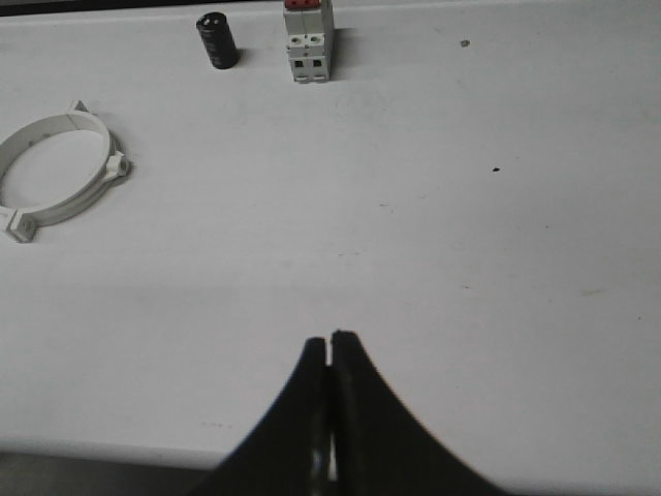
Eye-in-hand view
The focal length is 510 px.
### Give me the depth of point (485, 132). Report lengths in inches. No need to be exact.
17 in.

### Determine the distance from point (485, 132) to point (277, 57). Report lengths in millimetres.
229 mm.

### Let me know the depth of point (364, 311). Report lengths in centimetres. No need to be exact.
37 cm.

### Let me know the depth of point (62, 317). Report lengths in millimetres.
393 mm.

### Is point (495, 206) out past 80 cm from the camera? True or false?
False.

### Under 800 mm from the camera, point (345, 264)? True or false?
True.

